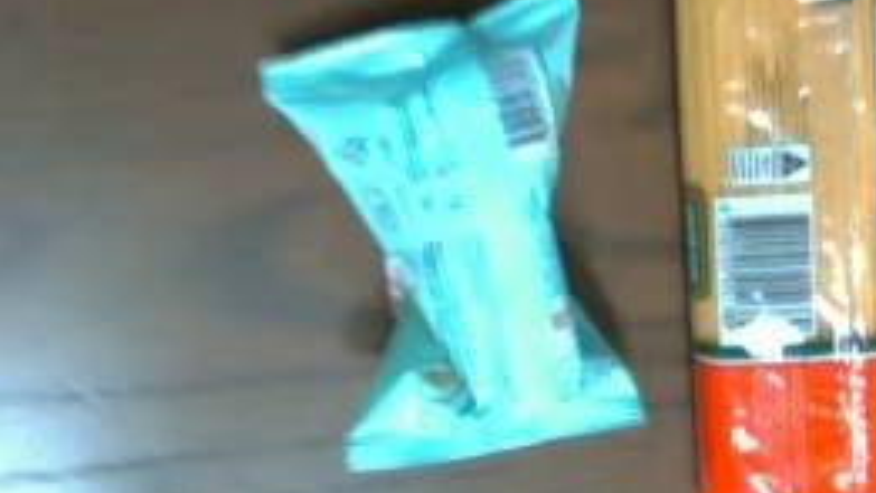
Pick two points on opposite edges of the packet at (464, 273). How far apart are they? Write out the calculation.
Actual span ≈ 11.7 cm
Opposite edges: (416, 26), (499, 451)
Apparent span = √((499 - 416)² + (451 - 26)²) = 433 px
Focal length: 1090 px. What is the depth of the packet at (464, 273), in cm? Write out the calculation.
Distance from the camera = focal length × actual span / apparent span = 1090 × 11.7 / 433 = 29.5 cm
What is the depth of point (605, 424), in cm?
31.4
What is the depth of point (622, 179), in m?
0.326
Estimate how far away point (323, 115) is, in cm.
28.2
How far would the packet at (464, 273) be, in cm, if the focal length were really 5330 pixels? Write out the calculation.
Distance from the camera = focal length × actual span / apparent span = 5330 × 11.7 / 433 = 144.0 cm
